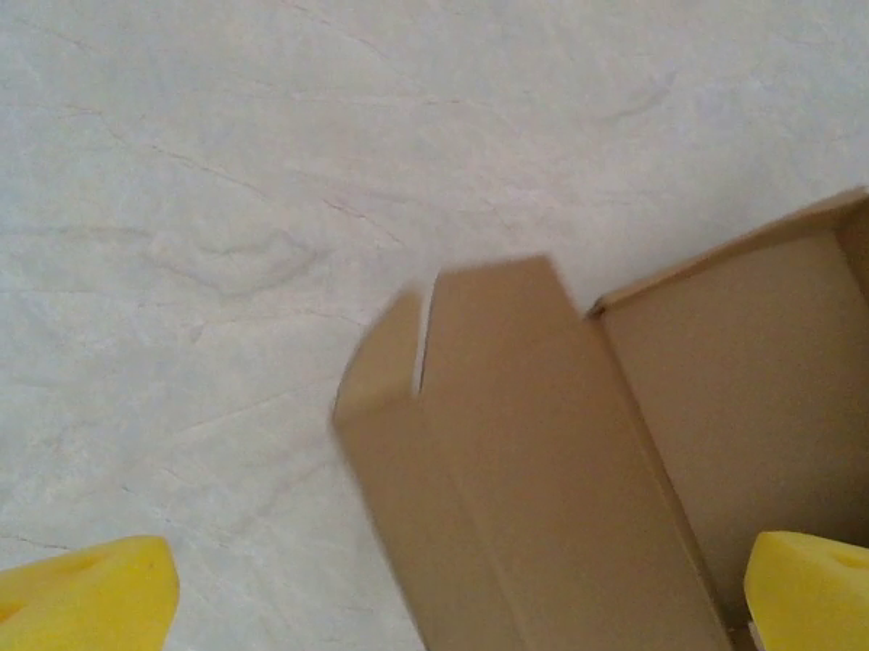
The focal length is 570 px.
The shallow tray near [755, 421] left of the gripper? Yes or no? No
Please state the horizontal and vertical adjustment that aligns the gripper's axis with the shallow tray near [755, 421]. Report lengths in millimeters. Right: 173 mm / down: 108 mm.
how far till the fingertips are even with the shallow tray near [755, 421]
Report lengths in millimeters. Approximately 208 mm.
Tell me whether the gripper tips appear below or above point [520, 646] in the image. Above.
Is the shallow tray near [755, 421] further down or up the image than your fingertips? Up.
